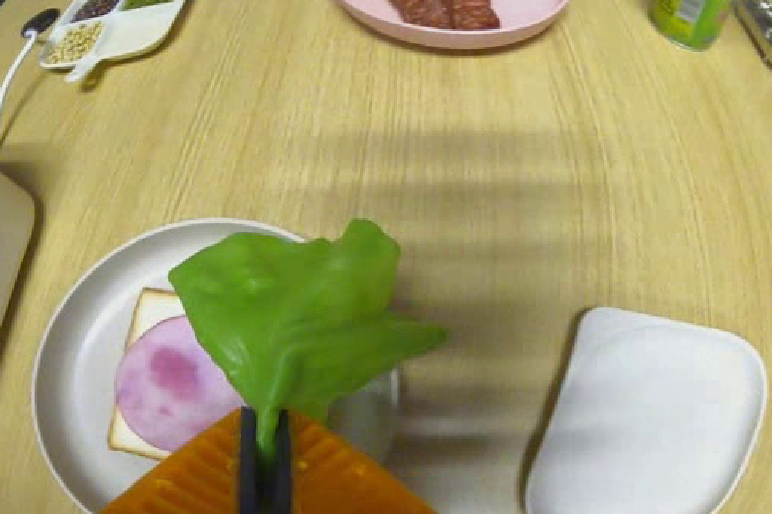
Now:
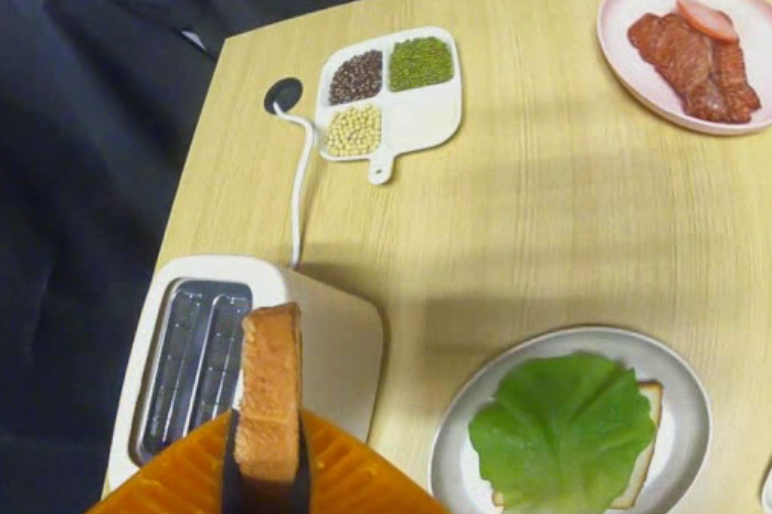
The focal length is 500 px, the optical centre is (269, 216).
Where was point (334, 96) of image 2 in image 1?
[76, 18]
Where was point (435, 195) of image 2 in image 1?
[125, 99]
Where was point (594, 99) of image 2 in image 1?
[312, 18]
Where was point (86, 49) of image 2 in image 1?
out of view
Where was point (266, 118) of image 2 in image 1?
[18, 40]
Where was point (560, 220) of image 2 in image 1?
[237, 119]
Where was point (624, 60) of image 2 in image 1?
out of view
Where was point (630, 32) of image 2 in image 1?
out of view
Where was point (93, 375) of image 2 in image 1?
out of view
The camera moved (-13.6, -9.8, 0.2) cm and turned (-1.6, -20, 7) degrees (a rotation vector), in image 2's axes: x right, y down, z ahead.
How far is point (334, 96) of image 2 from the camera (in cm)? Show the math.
In image 1: (76, 18)
Lens distortion: too large to triangulate
Depth ≈ 51.9 cm
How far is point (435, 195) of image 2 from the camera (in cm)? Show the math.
In image 1: (125, 99)
Lens distortion: too large to triangulate
Depth ≈ 41.6 cm
